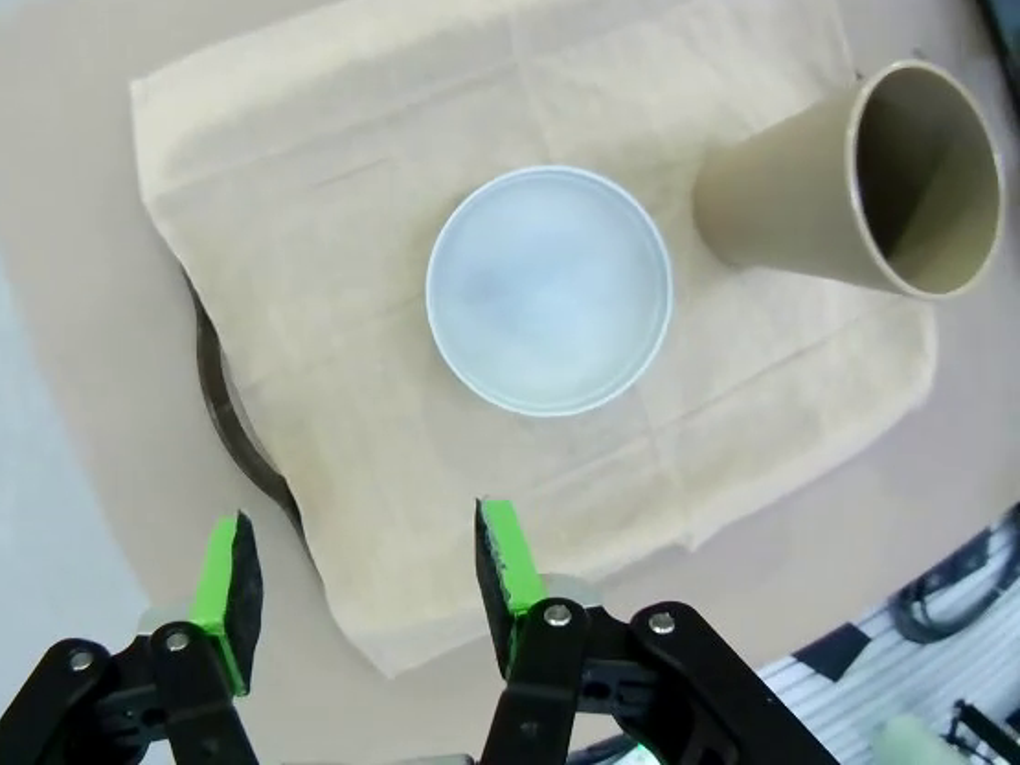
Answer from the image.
Input: Would nudging the camera leftward bring the tan cup closer to the middle of the view?
Output: No
Input: If the hand sits mid-frame, which side of it, left or right, has less room to spare because of the tan cup?
Output: Right
